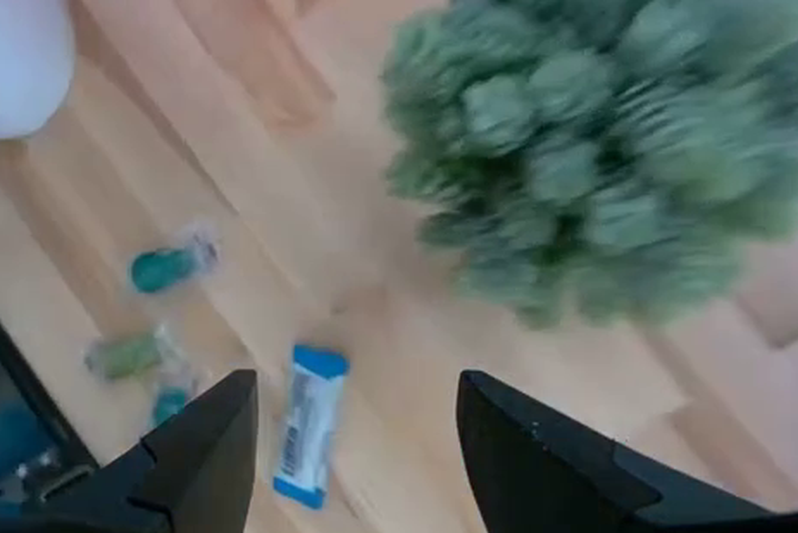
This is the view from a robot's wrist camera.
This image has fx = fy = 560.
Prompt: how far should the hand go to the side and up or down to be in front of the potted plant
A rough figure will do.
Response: 7cm to the right and 4cm up

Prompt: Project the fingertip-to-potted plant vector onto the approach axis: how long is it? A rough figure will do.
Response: 7cm

